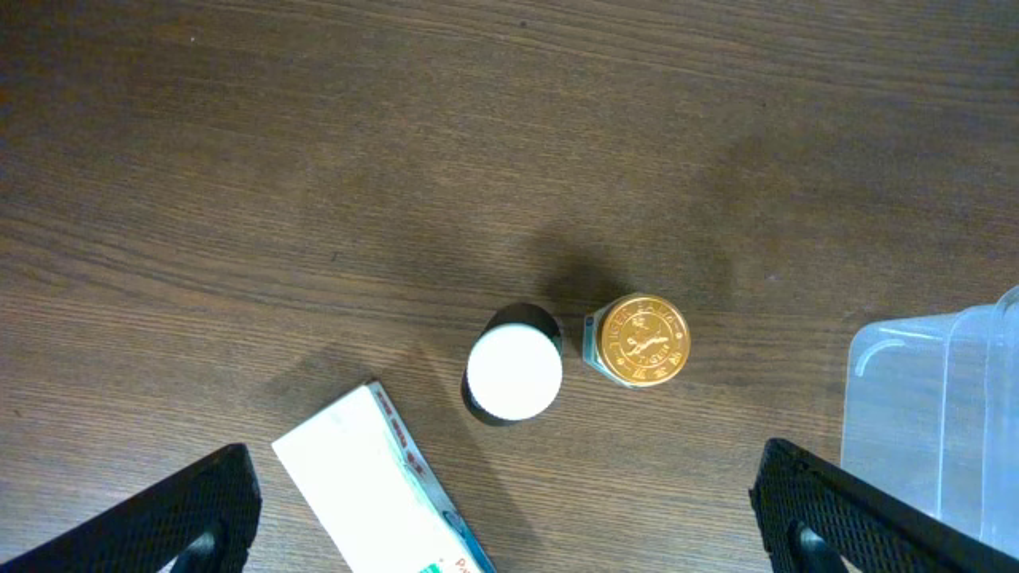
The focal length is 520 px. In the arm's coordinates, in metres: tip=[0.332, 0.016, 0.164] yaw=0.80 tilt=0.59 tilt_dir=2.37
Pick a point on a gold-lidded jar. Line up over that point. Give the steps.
Gold-lidded jar: pixel (634, 328)
Spot straight below the gripper: (507, 423)
Gap right in the image ≈ 0.054 m
Gap up in the image ≈ 0.034 m
Image right, in the arm's axes = (cos(yaw), sin(yaw)) = (cos(0.80), sin(0.80)) = (0.697, 0.717)
Image up, in the arm's axes = (-sin(yaw), cos(yaw)) = (-0.717, 0.697)
Move = gap right × image right + gap up × image up = 0.054 × (0.697, 0.717) + 0.034 × (-0.717, 0.697) = (0.013, 0.062) m
New position = tip + move = (0.332, 0.016) + (0.013, 0.062) = (0.345, 0.078) m
Length of the move = √(0.013² + 0.062²) = 0.063 m
Lined up before the move (within 0.02 m)? 0.063 ≥ 0.02, so no
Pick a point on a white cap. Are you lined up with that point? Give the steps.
White cap: pixel (515, 363)
Spot straight below the gripper: (507, 423)
Gap right in the image ≈ 0.002 m
Gap up in the image ≈ 0.019 m
Image right, in the arm's axes = (cos(yaw), sin(yaw)) = (cos(0.80), sin(0.80)) = (0.697, 0.717)
Image up, in the arm's axes = (-sin(yaw), cos(yaw)) = (-0.717, 0.697)
Move = gap right × image right + gap up × image up = 0.002 × (0.697, 0.717) + 0.019 × (-0.717, 0.697) = (-0.012, 0.015) m
New position = tip + move = (0.332, 0.016) + (-0.012, 0.015) = (0.320, 0.031) m
Length of the move = √((-0.012)² + 0.015²) = 0.019 m
Lined up (within 0.02 m)? 0.019 < 0.02, so yes
